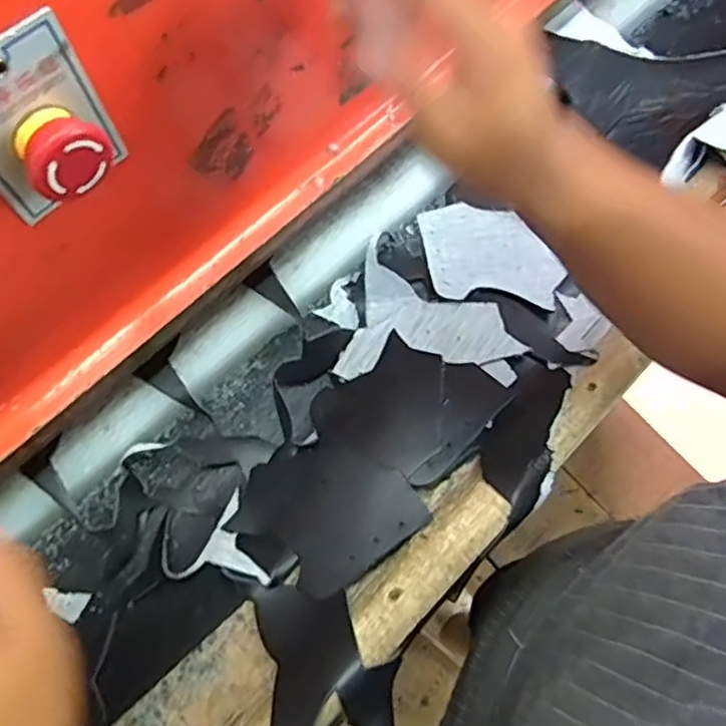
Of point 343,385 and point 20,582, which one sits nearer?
point 20,582

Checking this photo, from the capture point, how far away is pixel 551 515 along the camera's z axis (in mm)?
1322

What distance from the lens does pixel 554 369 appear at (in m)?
0.492

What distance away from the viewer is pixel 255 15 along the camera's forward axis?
334 millimetres

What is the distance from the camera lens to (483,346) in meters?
0.505

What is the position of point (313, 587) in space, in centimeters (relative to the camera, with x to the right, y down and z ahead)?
(-3.3, 15.1, 43.9)

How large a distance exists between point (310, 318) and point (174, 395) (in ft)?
0.419

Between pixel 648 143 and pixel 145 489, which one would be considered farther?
pixel 648 143

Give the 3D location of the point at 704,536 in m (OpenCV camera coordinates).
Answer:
(0.138, 0.071, 0.264)

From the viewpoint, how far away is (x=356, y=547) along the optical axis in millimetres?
443

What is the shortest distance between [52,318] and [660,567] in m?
0.438

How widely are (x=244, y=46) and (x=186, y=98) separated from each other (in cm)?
4.1

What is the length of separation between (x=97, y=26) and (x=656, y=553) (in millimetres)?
327

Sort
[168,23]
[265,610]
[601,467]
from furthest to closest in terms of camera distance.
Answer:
[601,467] → [265,610] → [168,23]

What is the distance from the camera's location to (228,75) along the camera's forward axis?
1.156ft

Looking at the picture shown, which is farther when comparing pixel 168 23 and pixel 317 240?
pixel 317 240

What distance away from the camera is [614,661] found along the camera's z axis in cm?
26.1

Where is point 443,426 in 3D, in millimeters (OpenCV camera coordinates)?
(59, 47, 476)

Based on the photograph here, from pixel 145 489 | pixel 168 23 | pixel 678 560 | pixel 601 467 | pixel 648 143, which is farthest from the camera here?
pixel 601 467

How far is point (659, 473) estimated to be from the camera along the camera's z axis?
1.345 m

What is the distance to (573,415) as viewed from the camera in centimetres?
46.2

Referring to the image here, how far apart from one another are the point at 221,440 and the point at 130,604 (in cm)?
12.9

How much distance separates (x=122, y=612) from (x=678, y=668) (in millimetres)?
366
